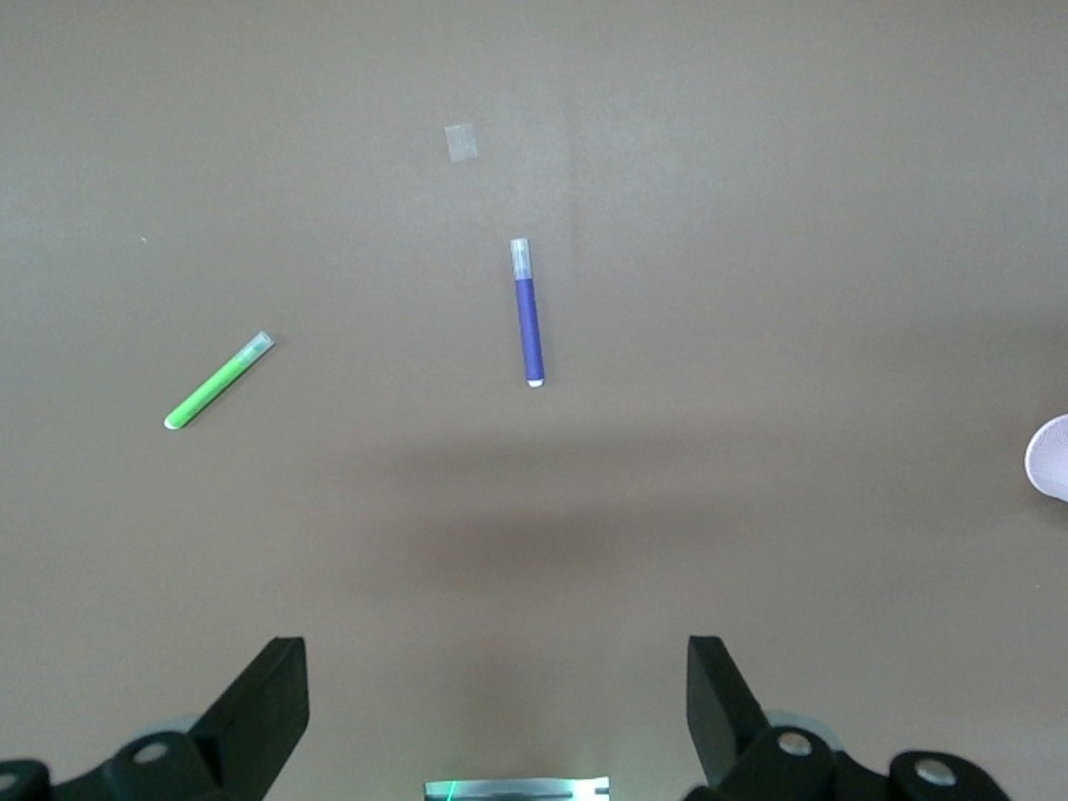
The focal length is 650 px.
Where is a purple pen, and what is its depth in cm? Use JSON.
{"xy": [521, 249], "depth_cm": 56.8}
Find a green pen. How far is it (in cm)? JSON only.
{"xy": [227, 374], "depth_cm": 59.8}
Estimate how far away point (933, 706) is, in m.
0.649
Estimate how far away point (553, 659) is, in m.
0.653
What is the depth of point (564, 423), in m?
0.603
